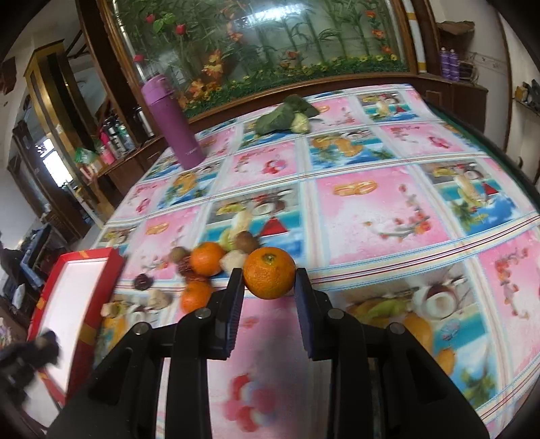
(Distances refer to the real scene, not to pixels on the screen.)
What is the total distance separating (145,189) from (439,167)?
579mm

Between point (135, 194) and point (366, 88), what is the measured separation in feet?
2.082

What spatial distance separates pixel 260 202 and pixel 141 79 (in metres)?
1.536

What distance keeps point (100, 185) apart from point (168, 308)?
2053 millimetres

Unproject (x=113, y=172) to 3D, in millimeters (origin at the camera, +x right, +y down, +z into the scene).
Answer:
(-1263, -410, 1325)

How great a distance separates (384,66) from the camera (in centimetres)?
83.8

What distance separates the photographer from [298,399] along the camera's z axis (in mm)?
98

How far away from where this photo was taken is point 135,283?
0.205 m

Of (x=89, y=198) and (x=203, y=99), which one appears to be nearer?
(x=203, y=99)

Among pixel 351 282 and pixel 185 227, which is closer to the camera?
pixel 351 282

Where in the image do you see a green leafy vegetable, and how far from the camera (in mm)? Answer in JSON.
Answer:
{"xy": [287, 115], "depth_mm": 367}

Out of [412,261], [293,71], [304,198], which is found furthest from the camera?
[293,71]

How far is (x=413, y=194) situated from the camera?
0.188 meters

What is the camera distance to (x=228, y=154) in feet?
1.378

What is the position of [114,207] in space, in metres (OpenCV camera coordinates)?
(-1.588, -0.154, 1.722)

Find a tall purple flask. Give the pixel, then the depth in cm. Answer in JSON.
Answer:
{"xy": [174, 123], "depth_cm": 36.4}

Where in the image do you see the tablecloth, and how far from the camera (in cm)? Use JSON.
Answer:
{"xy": [371, 209], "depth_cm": 19.3}

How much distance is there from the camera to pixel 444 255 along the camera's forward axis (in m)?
0.129

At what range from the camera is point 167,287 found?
205 mm

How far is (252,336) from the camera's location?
0.467ft
